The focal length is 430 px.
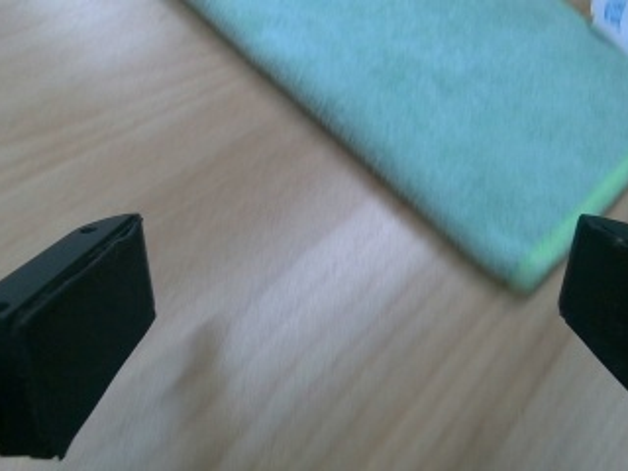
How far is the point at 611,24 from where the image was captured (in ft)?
0.563

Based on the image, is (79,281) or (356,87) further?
(356,87)

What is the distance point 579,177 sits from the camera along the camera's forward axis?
0.146 meters

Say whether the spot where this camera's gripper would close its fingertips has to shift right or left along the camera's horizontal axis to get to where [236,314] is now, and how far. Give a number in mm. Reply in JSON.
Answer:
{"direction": "left", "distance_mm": 32}

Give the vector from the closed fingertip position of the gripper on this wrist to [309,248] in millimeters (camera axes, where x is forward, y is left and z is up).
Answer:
(29, 10, -9)

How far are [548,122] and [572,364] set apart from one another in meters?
0.091

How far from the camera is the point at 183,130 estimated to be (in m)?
0.157

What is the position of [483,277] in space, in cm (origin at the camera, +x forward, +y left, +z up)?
(13.3, -5.4, -1.3)

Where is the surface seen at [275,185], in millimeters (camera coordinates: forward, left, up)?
(147, 13, 17)

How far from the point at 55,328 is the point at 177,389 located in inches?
2.44

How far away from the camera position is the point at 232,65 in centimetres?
17.3

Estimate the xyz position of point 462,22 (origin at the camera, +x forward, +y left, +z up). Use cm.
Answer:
(18.2, -6.5, 9.3)

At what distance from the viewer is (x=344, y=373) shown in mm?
119

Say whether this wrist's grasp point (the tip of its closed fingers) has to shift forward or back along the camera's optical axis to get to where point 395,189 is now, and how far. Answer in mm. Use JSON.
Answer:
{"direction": "forward", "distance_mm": 40}

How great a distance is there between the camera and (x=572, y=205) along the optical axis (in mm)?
139

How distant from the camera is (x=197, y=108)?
16.2 cm

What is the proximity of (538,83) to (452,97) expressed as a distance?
0.038m

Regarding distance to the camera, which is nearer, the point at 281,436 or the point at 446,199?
the point at 281,436

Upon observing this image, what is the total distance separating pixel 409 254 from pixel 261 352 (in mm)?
55

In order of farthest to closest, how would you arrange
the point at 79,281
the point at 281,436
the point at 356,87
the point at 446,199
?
1. the point at 356,87
2. the point at 446,199
3. the point at 281,436
4. the point at 79,281

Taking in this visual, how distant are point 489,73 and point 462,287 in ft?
0.316

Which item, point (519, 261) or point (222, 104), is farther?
point (222, 104)

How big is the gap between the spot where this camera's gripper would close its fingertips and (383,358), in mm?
44

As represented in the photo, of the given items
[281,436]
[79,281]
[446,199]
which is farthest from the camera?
[446,199]

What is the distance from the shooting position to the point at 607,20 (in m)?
0.172

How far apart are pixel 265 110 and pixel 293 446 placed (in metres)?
0.115

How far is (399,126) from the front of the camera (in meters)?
0.159
